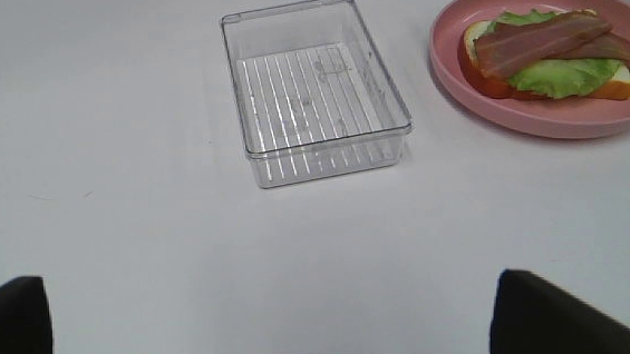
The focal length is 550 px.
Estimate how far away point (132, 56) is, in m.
0.59
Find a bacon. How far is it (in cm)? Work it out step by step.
Location: (510, 49)
Endpoints: (478, 63), (591, 13)
Apparent size = sqrt((591 - 478)^2 + (63 - 13)^2) = 124 px
Real size: about 11.9 cm
Depth = focal length * real size / apparent size = 550 * 11.9 / 124 = 52.8 cm
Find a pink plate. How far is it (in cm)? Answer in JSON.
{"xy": [571, 118], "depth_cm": 47.5}
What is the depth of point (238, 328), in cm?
38.1
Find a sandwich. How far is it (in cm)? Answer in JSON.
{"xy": [536, 55], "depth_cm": 49.0}
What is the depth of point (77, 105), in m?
0.54
